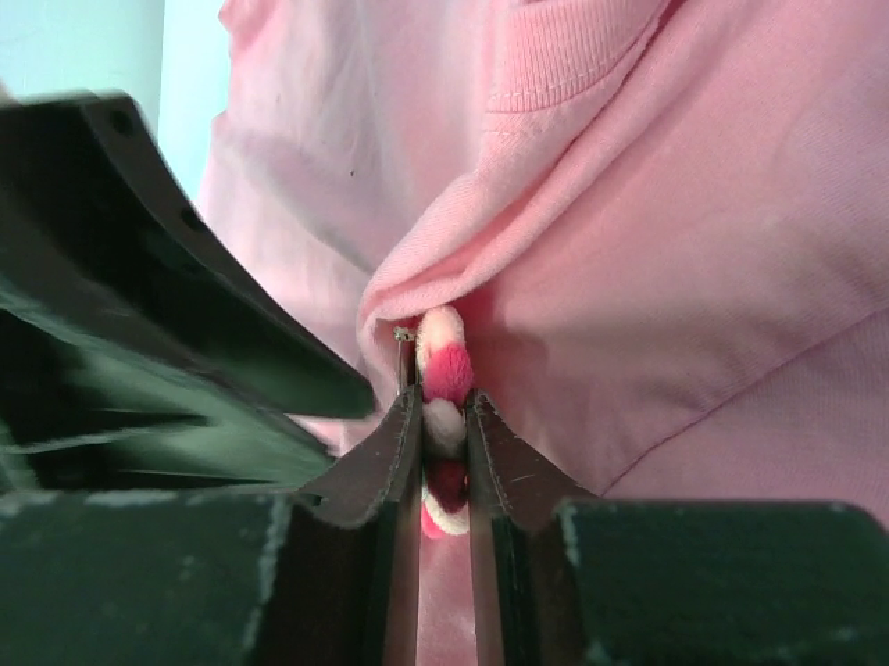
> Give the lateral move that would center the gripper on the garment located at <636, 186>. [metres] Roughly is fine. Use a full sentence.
Measured left/right from the fingertips, the garment located at <636, 186> sits 0.04 m to the right.
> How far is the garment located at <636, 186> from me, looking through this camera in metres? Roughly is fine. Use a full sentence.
The garment located at <636, 186> is at a depth of 0.12 m.
